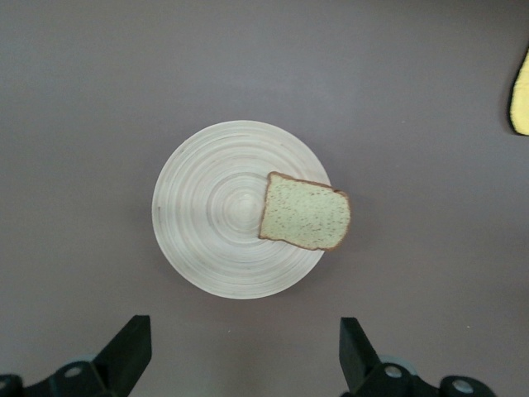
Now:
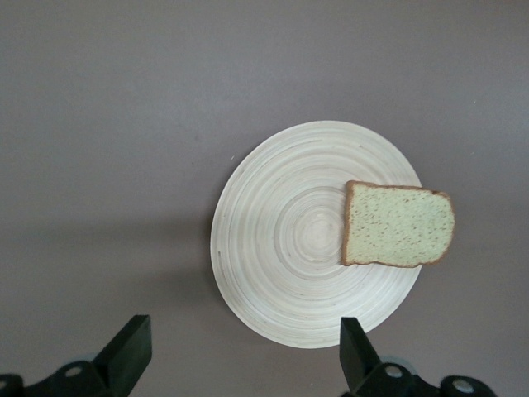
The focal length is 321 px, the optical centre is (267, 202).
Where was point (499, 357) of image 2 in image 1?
[403, 352]
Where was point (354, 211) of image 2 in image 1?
[270, 195]
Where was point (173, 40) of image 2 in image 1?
[150, 48]
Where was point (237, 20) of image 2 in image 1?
[199, 37]
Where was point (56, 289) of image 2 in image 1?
[51, 214]
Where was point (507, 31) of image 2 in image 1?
[440, 64]
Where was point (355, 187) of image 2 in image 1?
[272, 176]
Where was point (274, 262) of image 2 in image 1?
[205, 225]
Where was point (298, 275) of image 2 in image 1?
[223, 239]
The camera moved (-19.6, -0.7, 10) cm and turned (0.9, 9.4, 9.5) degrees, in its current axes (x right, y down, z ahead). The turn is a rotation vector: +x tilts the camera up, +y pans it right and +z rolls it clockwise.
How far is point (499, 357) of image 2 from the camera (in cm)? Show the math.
Match in image 1: (403, 352)
Lens distortion: small
Corrected for the turn = (403, 352) rotated by (-0.9, -9.4, -9.5) degrees = (367, 330)
Parallax in x = 367 - 499 = -132 px
Pixels from centre = 367 - 267 = 100 px
Depth = (focal length * move right - pixels from centre * move ahead) / parallax = (321 * (-19.6) - 100 * 10) / (-132) = (-6291.6 - 1000) / (-132) = -7291.6 / (-132) = 55.2 cm
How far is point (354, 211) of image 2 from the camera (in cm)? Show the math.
Match in image 1: (270, 195)
Lens distortion: small
Corrected for the turn = (270, 195) rotated by (-0.9, -9.4, -9.5) degrees = (216, 204)
Parallax in x = 216 - 354 = -138 px
Pixels from centre = 216 - 267 = -51 px
Depth = (focal length * move right - pixels from centre * move ahead) / parallax = (321 * (-19.6) - (-51) * 10) / (-138) = (-6291.6 - (-510)) / (-138) = -5781.6 / (-138) = 41.9 cm
